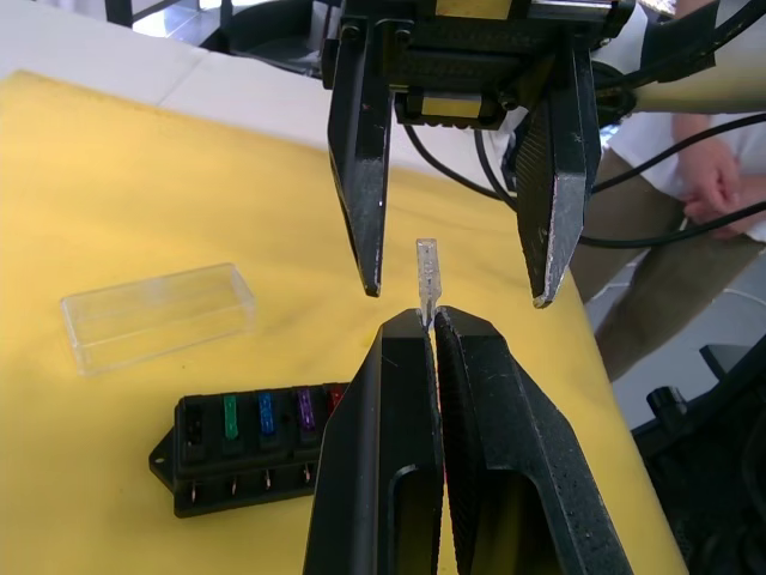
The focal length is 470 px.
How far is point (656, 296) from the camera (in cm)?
90.4
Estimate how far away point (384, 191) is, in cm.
11.2
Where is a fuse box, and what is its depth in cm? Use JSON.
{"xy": [245, 448], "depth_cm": 19.9}
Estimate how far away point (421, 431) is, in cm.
6.1
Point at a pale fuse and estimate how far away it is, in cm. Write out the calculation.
Pixel: (429, 278)
Endpoints: (427, 238), (431, 327)
Size in the image = sqrt((431 - 427)^2 + (327 - 238)^2) = 89 px
Real size: about 1.9 cm
Distance from the camera = focal length * real size / size in the image = 470 * 1.9 / 89 = 10.0 cm
